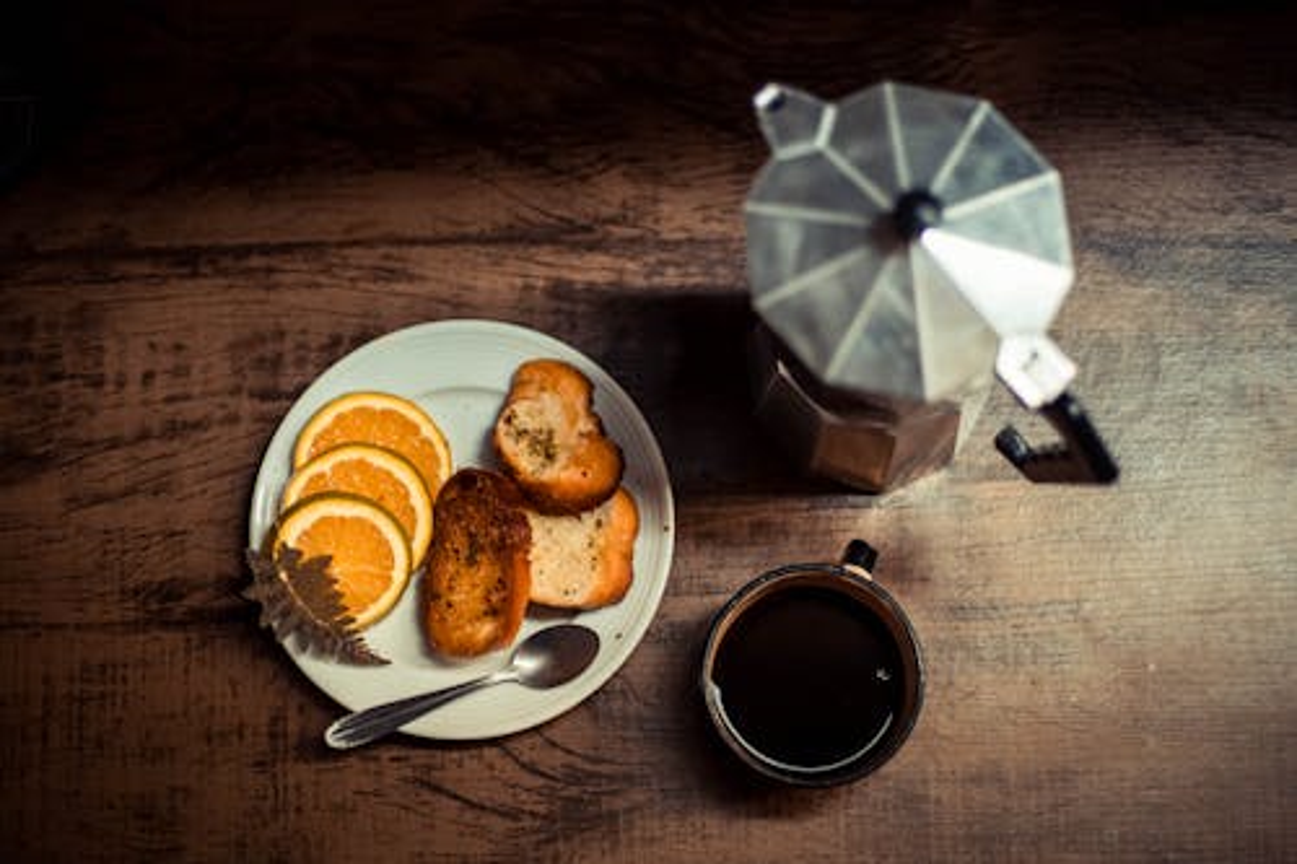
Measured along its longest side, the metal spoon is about 12.6 cm.
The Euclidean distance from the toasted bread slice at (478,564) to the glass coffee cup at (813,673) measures 15.2 cm.
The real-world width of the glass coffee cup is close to 9.6 cm.
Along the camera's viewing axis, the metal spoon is 87.6 cm out.
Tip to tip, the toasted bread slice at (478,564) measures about 8.0 cm.
